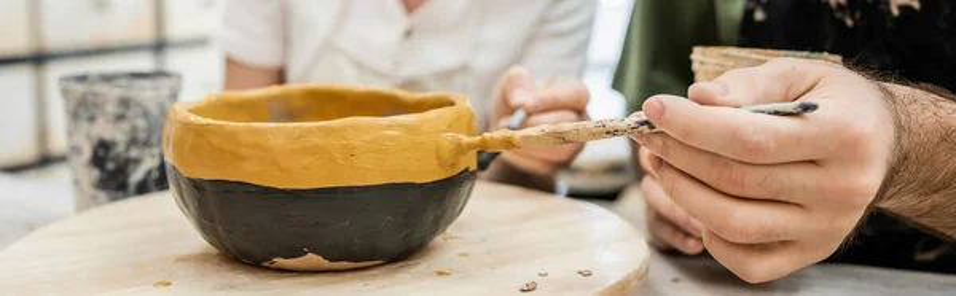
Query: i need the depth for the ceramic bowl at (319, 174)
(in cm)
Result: 65.8cm.
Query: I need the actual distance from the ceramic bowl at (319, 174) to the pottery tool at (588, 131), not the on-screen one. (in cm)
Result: 13.4cm.
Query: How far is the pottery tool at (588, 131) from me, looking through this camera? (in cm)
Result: 62.6cm.
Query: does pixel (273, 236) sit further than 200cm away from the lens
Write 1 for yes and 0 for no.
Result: 0
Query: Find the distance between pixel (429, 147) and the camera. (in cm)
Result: 67.7cm.
